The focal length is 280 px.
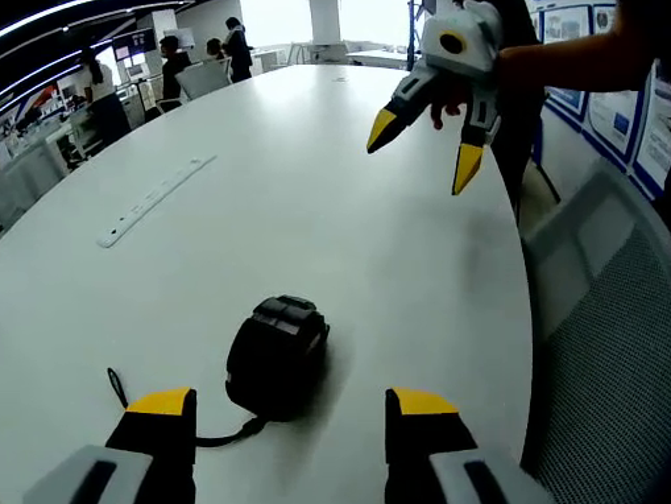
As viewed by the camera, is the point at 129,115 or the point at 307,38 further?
the point at 307,38

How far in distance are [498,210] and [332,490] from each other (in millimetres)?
429

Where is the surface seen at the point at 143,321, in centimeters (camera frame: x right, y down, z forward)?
(-20.3, 7.3, 23.9)

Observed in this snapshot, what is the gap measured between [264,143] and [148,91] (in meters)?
3.727

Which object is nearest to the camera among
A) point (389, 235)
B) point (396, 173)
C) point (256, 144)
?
point (389, 235)

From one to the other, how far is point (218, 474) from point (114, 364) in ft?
0.513

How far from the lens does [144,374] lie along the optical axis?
0.198 metres

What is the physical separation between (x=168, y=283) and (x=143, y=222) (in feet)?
0.525

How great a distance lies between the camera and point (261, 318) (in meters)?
0.159

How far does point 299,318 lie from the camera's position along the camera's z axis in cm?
16.3

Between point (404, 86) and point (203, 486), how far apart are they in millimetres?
400

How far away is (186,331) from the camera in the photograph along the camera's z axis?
0.771 ft

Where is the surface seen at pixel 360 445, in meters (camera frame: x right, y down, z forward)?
(0.023, 0.143, 0.172)

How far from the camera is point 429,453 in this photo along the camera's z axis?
2.45 inches

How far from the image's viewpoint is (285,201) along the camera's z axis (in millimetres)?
388

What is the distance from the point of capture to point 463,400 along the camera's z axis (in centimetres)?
19.5

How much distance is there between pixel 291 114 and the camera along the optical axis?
707mm

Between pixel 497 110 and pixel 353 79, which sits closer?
pixel 497 110

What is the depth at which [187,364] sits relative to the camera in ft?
0.693

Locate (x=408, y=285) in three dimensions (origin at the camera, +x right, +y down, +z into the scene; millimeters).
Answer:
(76, 34, 284)

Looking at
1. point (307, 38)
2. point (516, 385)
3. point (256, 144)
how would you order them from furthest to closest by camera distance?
1. point (307, 38)
2. point (256, 144)
3. point (516, 385)

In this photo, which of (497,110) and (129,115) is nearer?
(497,110)

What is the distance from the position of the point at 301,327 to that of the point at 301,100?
855 millimetres
